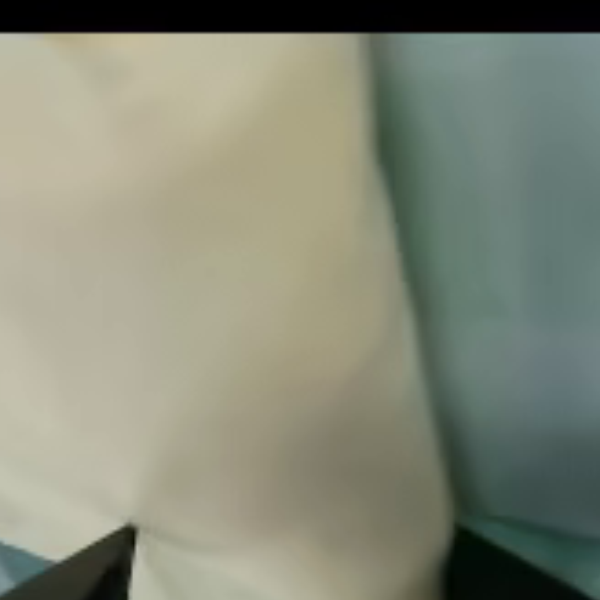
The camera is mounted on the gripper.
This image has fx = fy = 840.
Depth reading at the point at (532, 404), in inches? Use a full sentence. Along the camera's viewing axis, the point at (532, 404) is 5.4 inches out.
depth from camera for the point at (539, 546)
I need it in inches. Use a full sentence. From the viewpoint of this photo, the point at (539, 546) is 5.8 inches away.
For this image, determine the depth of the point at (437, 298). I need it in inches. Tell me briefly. The point at (437, 298) is at a depth of 5.6 inches.
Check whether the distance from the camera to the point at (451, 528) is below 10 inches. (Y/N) Y
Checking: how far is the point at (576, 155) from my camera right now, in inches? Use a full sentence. From the lens, the point at (576, 155) is about 4.8 inches away.
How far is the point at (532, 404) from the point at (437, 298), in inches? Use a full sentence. The actual distance between the point at (532, 404) and the point at (437, 298) is close to 0.9 inches.
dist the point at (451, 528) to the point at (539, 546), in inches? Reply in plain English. Straight-line distance, the point at (451, 528) to the point at (539, 546): 0.7 inches.
